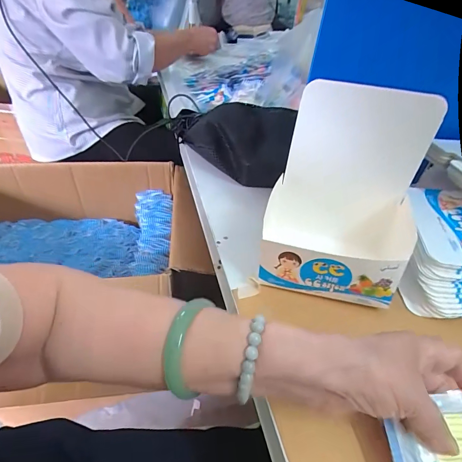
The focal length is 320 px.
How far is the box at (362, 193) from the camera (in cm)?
33.9
